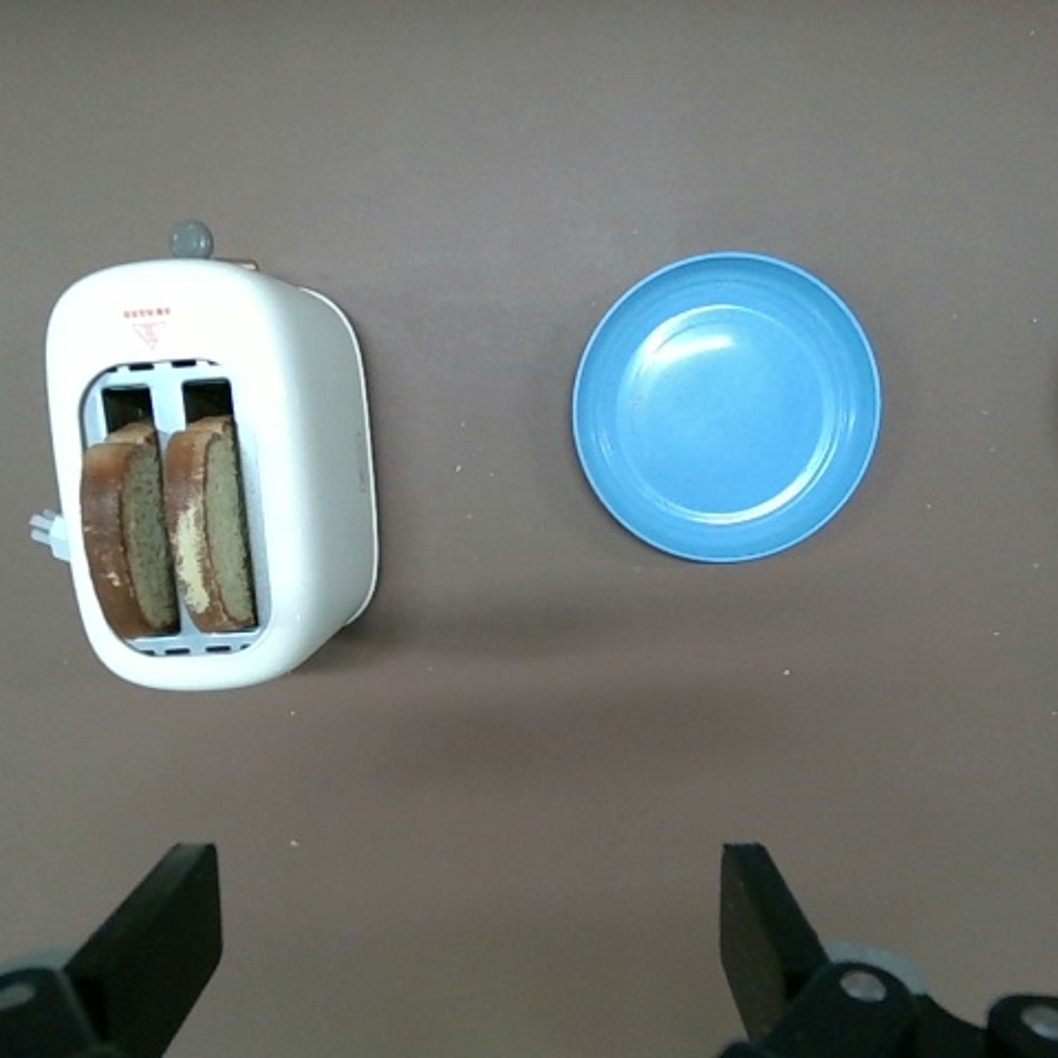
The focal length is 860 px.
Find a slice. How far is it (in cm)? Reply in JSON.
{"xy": [214, 585], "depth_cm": 39.3}
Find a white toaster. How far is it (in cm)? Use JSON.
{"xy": [170, 342], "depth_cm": 41.2}
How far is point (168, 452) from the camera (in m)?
0.39
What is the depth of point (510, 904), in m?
0.63
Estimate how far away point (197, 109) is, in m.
0.55
